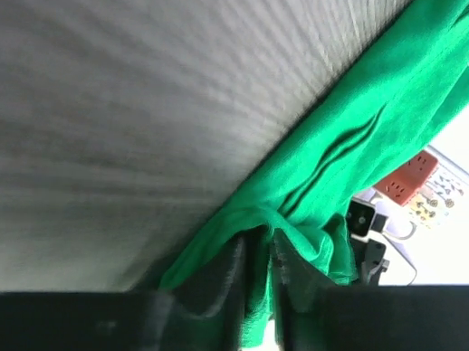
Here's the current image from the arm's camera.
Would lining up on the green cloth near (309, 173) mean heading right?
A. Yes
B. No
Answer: A
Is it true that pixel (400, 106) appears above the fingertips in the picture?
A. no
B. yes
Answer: B
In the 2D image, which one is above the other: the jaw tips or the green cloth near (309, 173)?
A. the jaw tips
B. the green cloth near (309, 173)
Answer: B
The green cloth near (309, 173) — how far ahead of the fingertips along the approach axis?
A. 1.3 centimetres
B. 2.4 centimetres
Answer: B
